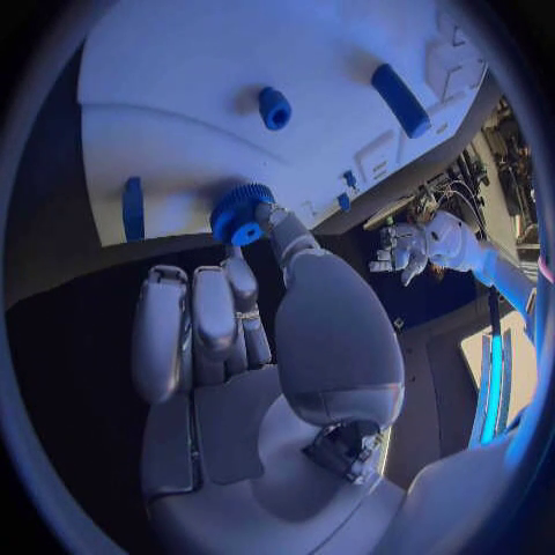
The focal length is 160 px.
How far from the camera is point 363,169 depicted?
16.8 cm

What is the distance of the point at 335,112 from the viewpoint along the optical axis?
0.080 meters

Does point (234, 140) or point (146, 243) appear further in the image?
point (146, 243)

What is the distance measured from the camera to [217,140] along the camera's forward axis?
0.076m

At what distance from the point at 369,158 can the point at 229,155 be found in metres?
0.164

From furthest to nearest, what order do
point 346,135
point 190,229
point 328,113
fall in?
point 190,229, point 346,135, point 328,113

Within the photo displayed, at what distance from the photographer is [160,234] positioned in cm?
12.8

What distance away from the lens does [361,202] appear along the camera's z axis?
0.345m

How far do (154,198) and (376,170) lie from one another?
270 mm

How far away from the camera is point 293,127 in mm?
83

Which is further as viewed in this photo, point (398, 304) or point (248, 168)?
point (398, 304)

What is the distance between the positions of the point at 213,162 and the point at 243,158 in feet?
0.073

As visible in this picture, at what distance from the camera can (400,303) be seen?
2.213 meters

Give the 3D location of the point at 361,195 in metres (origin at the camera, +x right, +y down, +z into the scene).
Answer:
(0.196, -0.145, 0.294)

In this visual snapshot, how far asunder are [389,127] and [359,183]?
0.119 metres

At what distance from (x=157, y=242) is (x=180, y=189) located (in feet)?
0.242

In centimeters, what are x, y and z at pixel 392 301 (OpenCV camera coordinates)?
(217.5, 35.0, 232.0)

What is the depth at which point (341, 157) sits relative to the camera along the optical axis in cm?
14.2

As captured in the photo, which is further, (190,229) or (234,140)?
(190,229)

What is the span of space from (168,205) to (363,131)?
182 mm

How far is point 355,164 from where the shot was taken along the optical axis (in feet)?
0.538

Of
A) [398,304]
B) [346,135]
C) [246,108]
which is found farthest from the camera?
[398,304]

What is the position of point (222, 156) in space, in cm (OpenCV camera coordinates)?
(-3.4, -6.5, 8.9)
